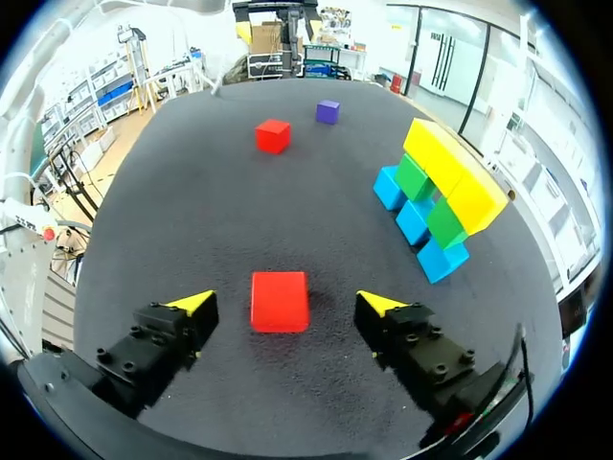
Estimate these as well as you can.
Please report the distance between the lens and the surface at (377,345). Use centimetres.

7.0 cm.

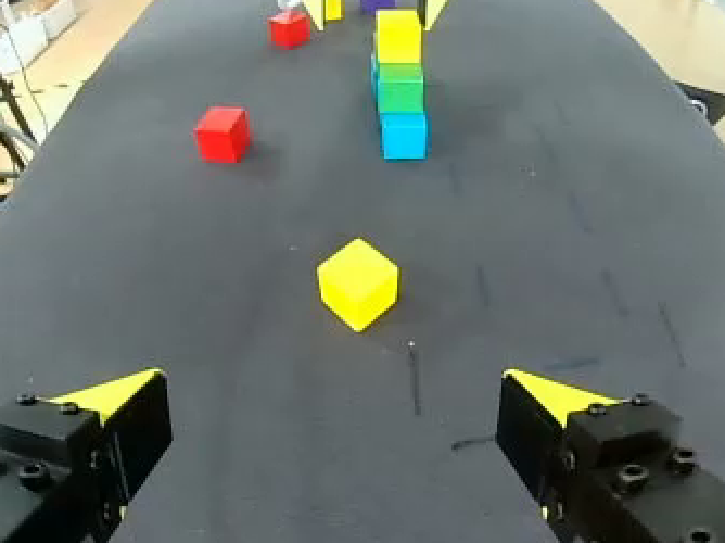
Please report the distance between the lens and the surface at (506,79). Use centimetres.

38.6 cm.

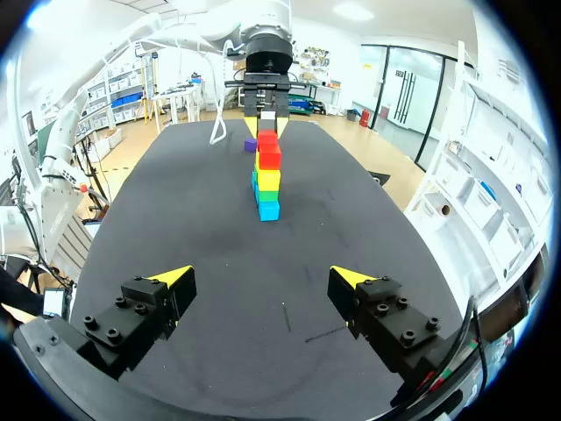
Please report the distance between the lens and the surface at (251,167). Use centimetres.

44.4 cm.

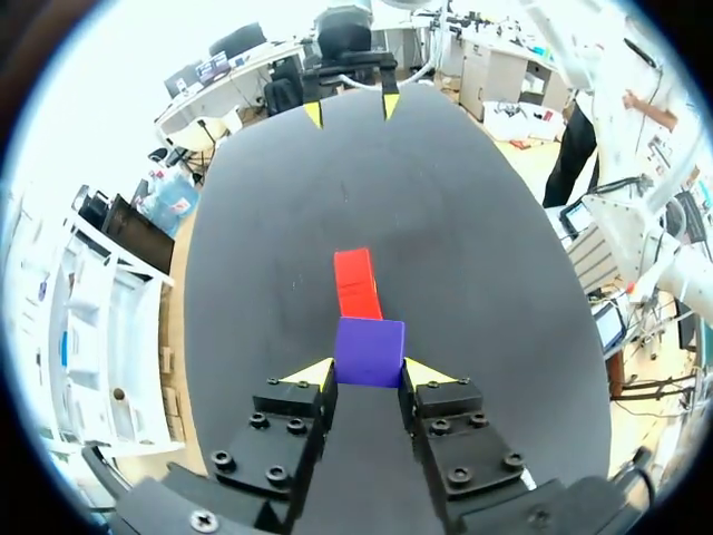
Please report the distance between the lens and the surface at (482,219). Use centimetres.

33.4 cm.

